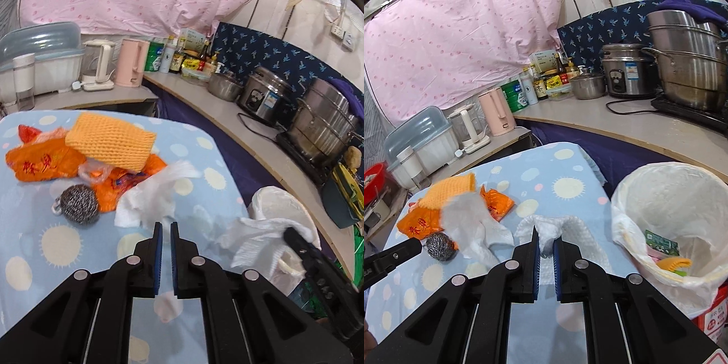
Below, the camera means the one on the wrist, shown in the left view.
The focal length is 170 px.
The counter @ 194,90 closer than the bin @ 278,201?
no

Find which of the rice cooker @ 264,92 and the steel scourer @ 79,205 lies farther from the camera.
the rice cooker

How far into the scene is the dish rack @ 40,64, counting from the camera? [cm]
34 cm

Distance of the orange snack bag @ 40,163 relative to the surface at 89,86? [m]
0.53 m

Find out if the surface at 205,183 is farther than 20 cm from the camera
yes

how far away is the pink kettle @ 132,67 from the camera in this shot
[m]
0.64 m

